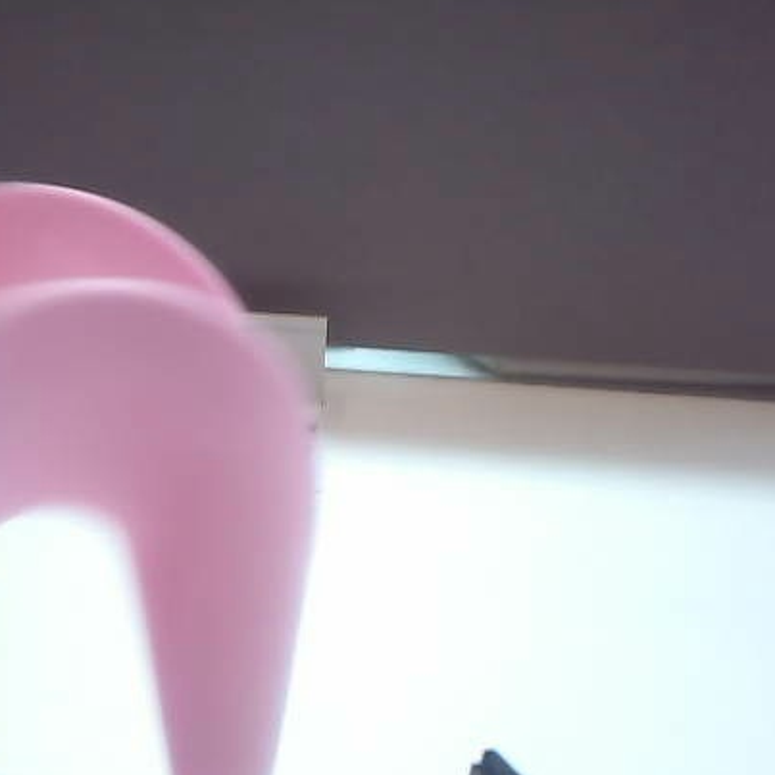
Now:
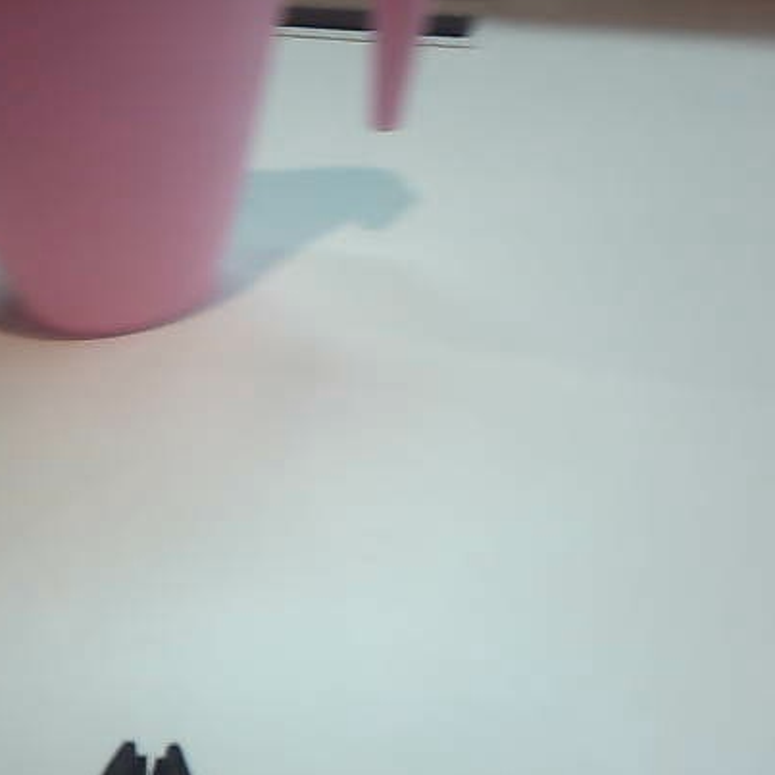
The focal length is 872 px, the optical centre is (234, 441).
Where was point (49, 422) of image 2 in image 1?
out of view
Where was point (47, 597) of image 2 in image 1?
out of view
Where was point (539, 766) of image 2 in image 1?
out of view
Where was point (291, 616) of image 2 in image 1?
out of view
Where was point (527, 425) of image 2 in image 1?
out of view
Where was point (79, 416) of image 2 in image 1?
out of view
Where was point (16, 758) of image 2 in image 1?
out of view
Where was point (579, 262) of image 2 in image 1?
out of view
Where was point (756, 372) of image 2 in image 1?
out of view
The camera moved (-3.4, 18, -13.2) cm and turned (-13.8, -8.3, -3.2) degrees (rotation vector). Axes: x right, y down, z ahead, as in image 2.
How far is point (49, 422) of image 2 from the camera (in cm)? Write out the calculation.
In image 1: out of view, so can't triangulate
Estimated depth ≈ 31.0 cm
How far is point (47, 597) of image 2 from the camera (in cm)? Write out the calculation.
In image 1: out of view, so can't triangulate
Estimated depth ≈ 25.1 cm
